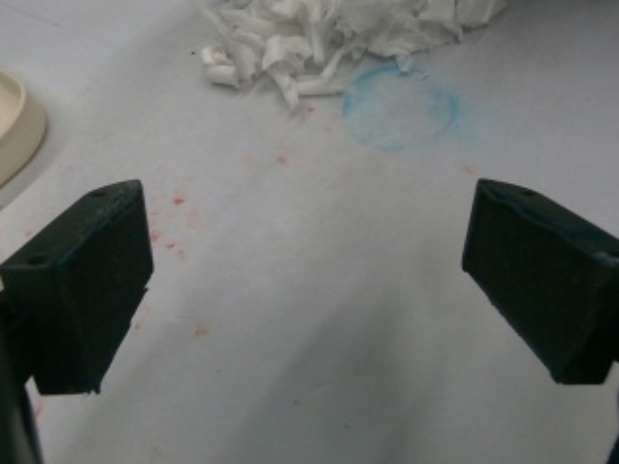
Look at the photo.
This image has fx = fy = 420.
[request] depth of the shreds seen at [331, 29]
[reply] 0.204 m.
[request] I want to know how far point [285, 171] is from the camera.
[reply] 0.165 m, roughly.
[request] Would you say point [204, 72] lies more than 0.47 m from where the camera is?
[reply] nope
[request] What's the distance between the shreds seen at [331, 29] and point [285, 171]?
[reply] Roughly 0.086 m.
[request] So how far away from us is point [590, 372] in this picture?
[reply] I'd say 0.076 m.
